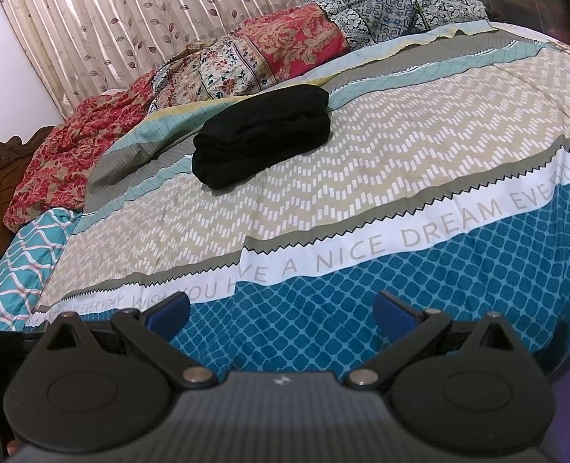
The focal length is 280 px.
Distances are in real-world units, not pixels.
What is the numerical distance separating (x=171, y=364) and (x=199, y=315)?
168 mm

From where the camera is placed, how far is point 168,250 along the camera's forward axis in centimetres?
32.4

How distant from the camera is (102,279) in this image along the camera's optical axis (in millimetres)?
345

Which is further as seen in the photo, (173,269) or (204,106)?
(204,106)

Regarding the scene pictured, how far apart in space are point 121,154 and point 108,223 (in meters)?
0.320

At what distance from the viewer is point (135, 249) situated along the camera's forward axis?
366mm

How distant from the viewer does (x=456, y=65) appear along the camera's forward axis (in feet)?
1.065

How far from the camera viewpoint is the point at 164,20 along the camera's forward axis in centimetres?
103.5

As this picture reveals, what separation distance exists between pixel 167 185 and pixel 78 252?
0.275m

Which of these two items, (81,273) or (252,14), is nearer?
(81,273)

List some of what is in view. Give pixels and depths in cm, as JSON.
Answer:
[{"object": "curtain", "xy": [117, 31], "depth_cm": 102.0}]

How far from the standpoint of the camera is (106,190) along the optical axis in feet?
2.554

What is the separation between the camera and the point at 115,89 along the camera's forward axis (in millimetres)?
1246

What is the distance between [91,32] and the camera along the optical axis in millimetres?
986

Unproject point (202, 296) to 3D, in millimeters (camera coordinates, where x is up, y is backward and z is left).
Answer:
(-57, -235, 73)

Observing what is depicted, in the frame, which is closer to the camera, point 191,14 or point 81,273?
point 81,273

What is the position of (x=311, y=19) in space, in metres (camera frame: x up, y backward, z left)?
(0.596, -0.626, -0.074)
